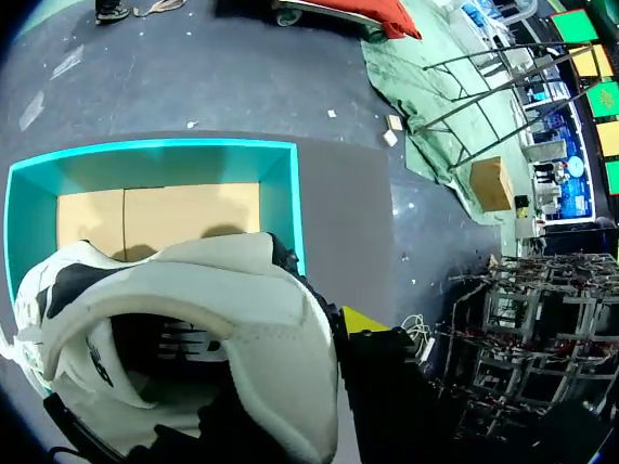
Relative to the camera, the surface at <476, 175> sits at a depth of 2.0 m.
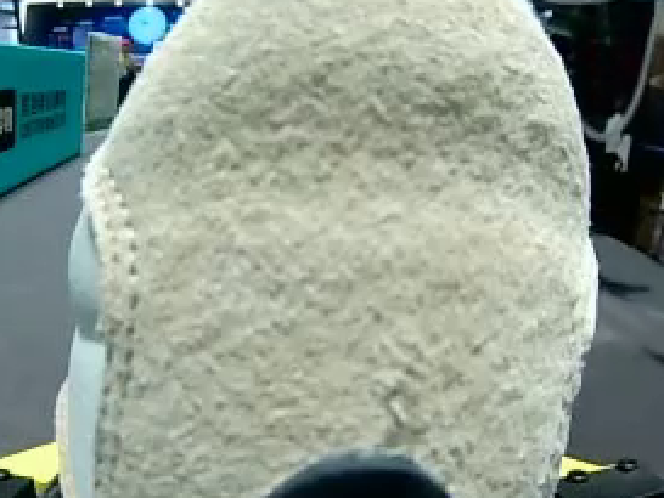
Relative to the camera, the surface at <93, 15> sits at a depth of 5.2 m.
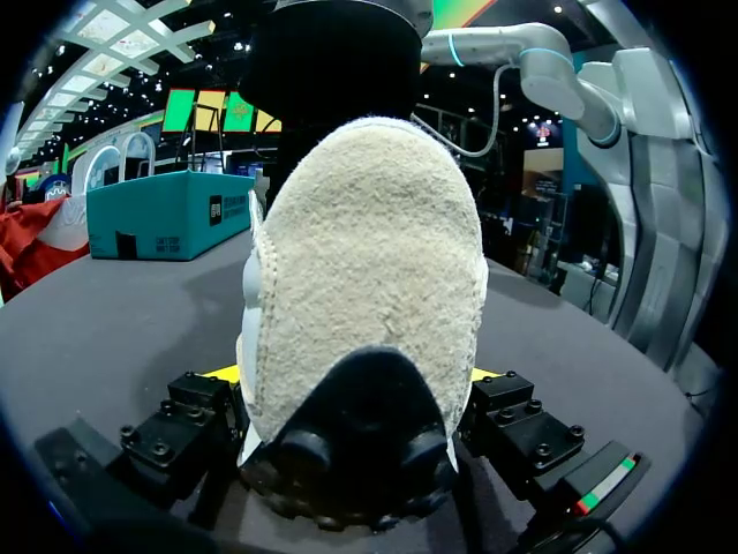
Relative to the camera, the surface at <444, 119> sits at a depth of 2.0 m.
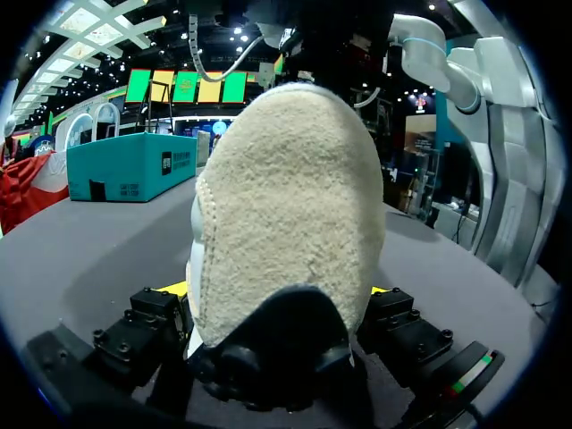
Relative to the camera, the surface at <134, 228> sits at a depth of 0.2 m.
